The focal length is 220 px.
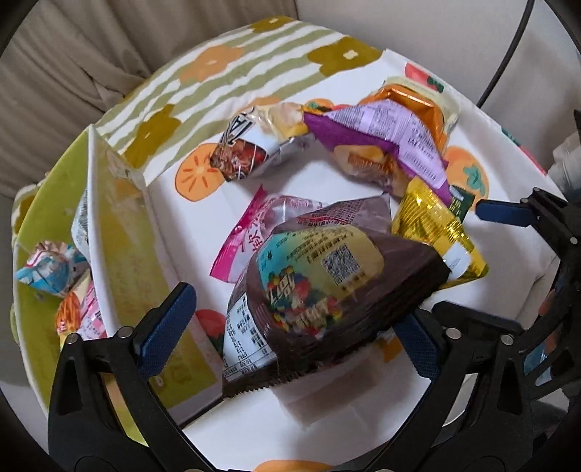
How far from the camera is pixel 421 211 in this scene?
129 mm

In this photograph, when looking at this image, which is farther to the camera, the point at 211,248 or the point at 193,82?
the point at 193,82

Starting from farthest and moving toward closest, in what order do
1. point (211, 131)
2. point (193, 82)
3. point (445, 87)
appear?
point (193, 82) → point (211, 131) → point (445, 87)

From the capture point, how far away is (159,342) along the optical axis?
0.222 ft

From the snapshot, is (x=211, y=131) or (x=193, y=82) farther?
(x=193, y=82)

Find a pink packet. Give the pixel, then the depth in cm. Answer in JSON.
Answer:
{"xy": [247, 236], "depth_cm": 18.0}

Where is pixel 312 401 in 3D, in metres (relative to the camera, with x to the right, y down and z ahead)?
(0.017, 0.141, 0.133)

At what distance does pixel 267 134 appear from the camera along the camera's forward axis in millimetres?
189

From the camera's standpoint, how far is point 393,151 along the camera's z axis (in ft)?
0.506

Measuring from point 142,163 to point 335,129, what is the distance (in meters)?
0.616

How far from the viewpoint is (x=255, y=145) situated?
0.598 ft

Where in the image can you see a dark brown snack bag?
(327, 291)

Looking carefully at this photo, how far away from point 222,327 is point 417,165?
0.714 ft

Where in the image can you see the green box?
(47, 254)

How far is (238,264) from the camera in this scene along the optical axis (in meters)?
0.186

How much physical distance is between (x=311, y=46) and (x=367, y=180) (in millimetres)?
712

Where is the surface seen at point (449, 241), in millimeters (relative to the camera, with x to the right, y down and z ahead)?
(100, 12, 116)

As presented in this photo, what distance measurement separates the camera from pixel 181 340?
0.137 m

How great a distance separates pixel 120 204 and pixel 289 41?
86.3 centimetres

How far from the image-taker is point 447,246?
4.56 inches
